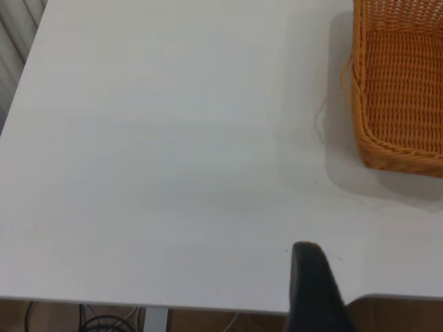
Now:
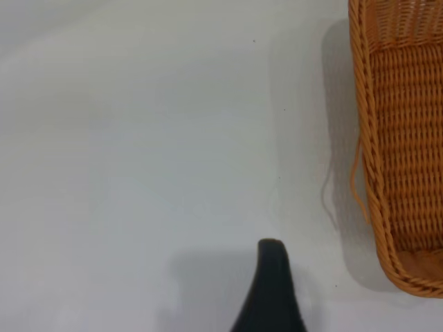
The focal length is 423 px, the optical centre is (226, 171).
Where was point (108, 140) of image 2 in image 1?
[150, 53]
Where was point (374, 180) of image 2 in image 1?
[359, 80]
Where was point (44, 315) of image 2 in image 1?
[68, 162]
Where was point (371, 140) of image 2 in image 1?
[360, 56]
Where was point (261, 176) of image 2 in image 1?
[268, 97]
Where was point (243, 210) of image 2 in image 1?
[249, 118]
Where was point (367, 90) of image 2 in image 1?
[361, 26]
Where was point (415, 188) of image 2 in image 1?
[390, 122]
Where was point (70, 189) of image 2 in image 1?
[112, 80]
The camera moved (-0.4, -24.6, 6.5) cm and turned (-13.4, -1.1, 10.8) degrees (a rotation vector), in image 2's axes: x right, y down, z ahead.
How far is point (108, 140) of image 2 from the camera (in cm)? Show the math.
In image 1: (150, 53)
Lens distortion: small
Without the rotation = (150, 53) rotated by (13.4, 1.1, -10.8) degrees = (119, -44)
Shift in y = -44 - 140 = -184 px
Pixels from centre = -44 - 171 = -215 px
Depth = (focal length * move down - pixels from centre * move ahead) / shift = (423 * (-24.6) - (-215) * 6.5) / (-184) = (-10405.8 - (-1397.5)) / (-184) = -9008.3 / (-184) = 49.0 cm
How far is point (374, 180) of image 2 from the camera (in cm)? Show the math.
In image 1: (359, 80)
Lens distortion: small
Without the rotation = (359, 80) rotated by (13.4, 1.1, -10.8) degrees = (349, -59)
Shift in y = -59 - 180 = -239 px
Pixels from centre = -59 - 171 = -230 px
Depth = (focal length * move down - pixels from centre * move ahead) / shift = (423 * (-24.6) - (-230) * 6.5) / (-239) = (-10405.8 - (-1495)) / (-239) = -8910.8 / (-239) = 37.3 cm
